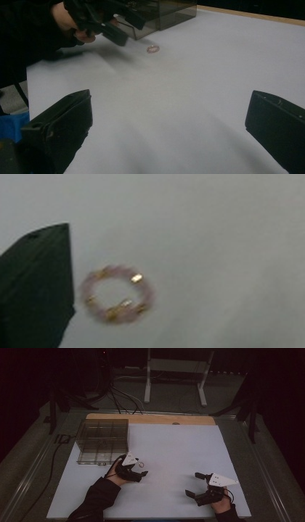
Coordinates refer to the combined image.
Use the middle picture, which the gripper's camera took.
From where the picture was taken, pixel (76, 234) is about seventeen centimetres away.
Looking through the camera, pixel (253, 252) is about sixteen centimetres away.
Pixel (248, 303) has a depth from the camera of fifteen centimetres.
